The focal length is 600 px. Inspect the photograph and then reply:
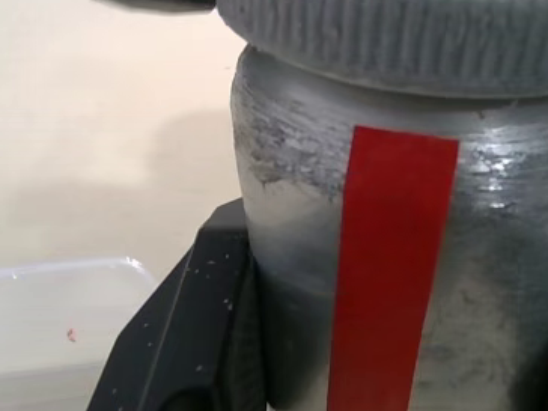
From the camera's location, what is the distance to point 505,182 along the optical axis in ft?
0.176

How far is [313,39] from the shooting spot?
0.053 m

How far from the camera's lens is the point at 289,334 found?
69 millimetres

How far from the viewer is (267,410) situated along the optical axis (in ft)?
0.267

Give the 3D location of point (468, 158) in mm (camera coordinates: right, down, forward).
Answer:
(18, -4, 53)

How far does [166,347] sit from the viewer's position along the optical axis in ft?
0.209

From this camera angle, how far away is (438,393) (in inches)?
2.56

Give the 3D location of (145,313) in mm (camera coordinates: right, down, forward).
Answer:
(-14, 12, 69)

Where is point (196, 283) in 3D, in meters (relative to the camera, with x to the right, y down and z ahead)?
(-0.009, 0.009, 0.070)

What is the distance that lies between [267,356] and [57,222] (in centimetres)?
28.7

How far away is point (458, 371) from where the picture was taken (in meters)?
0.063

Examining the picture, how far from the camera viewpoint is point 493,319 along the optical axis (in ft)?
0.198

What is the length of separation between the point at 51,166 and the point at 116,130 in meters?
0.054

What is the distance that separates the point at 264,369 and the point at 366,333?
0.81 inches

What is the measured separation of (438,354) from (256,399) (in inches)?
0.95

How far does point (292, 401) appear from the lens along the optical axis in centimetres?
7.5

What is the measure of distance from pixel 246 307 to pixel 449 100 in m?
0.033

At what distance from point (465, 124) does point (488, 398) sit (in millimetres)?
34
